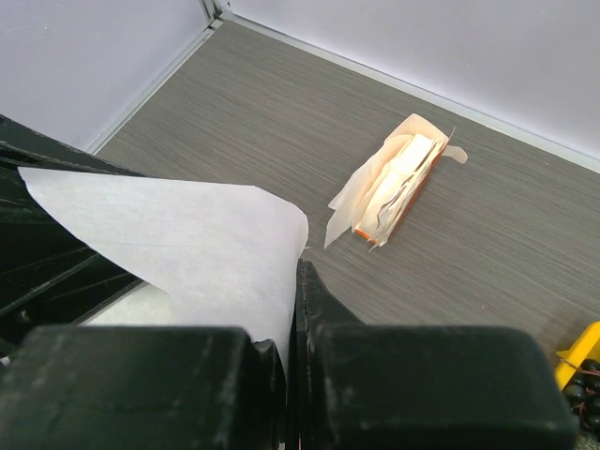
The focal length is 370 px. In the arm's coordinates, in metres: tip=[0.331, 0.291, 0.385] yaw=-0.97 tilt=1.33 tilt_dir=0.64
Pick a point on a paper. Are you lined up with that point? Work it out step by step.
Paper: pixel (217, 246)
Spot straight below the gripper: (294, 268)
Offset right in the picture ≈ -0.019 m
Offset up in the picture ≈ -0.004 m
Picture right, in the arm's axes = (cos(yaw), sin(yaw)) = (cos(-0.97), sin(-0.97)) = (0.565, -0.825)
Picture up, in the arm's axes = (-sin(yaw), cos(yaw)) = (0.825, 0.565)
Move = offset right × picture right + offset up × picture up = -0.019 × (0.565, -0.825) + (-0.004) × (0.825, 0.565) = (-0.014, 0.013) m
Goal = tip + move = (0.331, 0.291) + (-0.014, 0.013) = (0.317, 0.304) m
Length of the move = √((-0.014)² + 0.013²) = 0.019 m
Lined up (within 0.02 m)? 0.019 < 0.02, so yes
